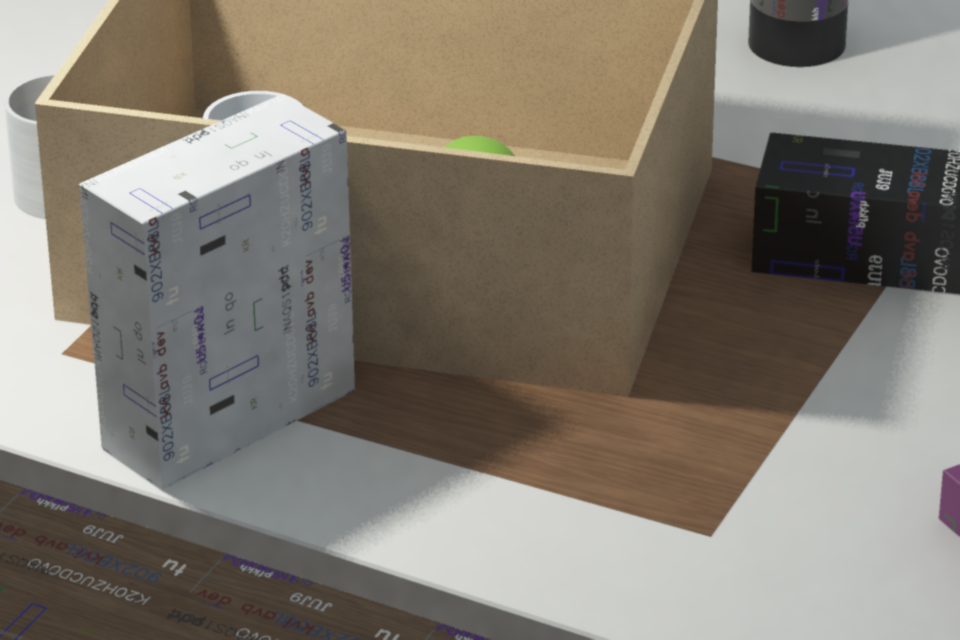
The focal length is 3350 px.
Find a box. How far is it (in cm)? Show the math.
Location: (219, 288)
Edges: (210, 126), (237, 450)
Span in pixels = sqrt((237 - 210)^2 + (450 - 126)^2) = 325 px
Real span: about 21.2 cm
Depth = focal length * real span / span in pixels = 3350 * 21.2 / 325 = 218.5 cm
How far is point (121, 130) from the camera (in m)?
2.191
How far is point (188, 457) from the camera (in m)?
2.130
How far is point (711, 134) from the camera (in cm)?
242.8
